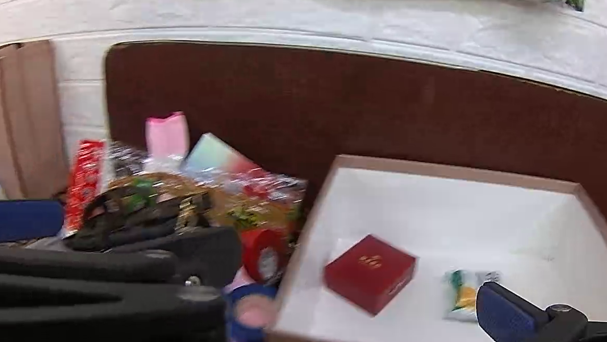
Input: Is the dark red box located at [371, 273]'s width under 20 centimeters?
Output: Yes.
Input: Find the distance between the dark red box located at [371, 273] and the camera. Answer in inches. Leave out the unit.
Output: 15.9
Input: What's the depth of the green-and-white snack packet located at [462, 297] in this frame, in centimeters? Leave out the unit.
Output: 38.9
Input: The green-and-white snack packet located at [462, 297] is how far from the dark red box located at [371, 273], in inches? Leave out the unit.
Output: 3.9
